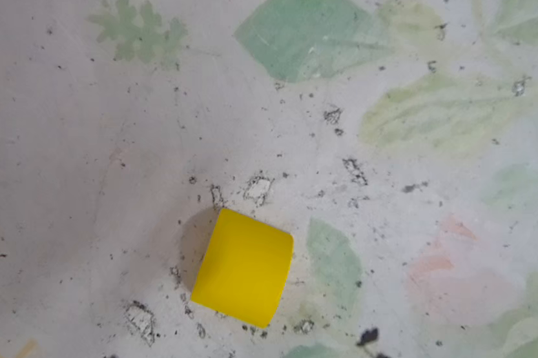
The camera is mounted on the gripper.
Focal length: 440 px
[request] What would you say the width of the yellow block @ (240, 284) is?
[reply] Best guess: 30 mm.
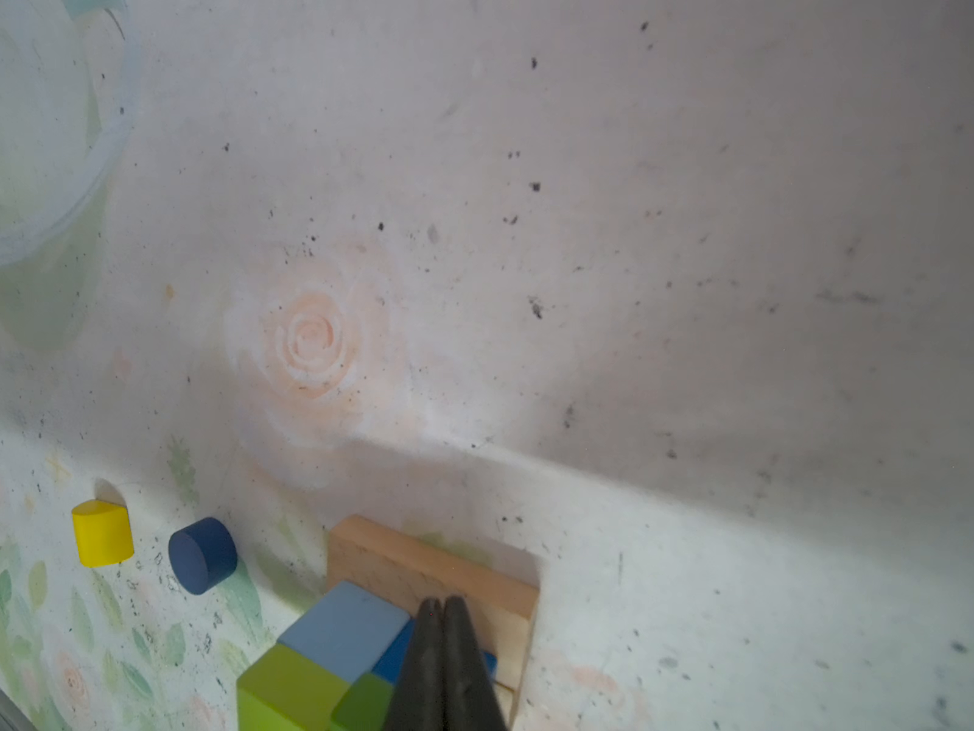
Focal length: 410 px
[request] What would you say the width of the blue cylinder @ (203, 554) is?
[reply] Best guess: 30 mm.
